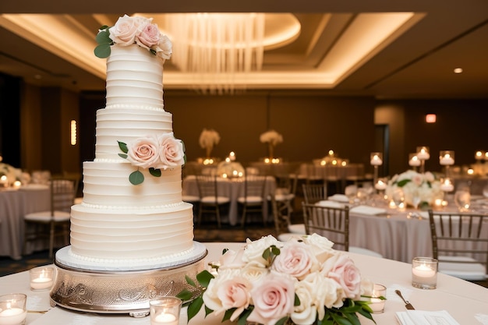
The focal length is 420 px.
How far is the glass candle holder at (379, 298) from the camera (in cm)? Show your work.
Opposite edges: (380, 284), (375, 313)
True span ≈ 10.2 cm
Span in pixels = √((380 - 375)² + (313 - 284)²) = 29 px
Distance from the camera = focal length × true span / span in pixels = 420 × 10.2 / 29 = 147.7 cm
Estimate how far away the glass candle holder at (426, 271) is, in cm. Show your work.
Opposite edges: (424, 256), (424, 289)
True span ≈ 13.3 cm
Span in pixels = 289 - 256 = 33 px
Distance from the camera = focal length × true span / span in pixels = 420 × 13.3 / 33 = 169.3 cm
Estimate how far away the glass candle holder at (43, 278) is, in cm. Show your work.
Opposite edges: (29, 278), (54, 278)
True span ≈ 10.4 cm
Span in pixels = 54 - 29 = 25 px
Distance from the camera = focal length × true span / span in pixels = 420 × 10.4 / 25 = 174.7 cm
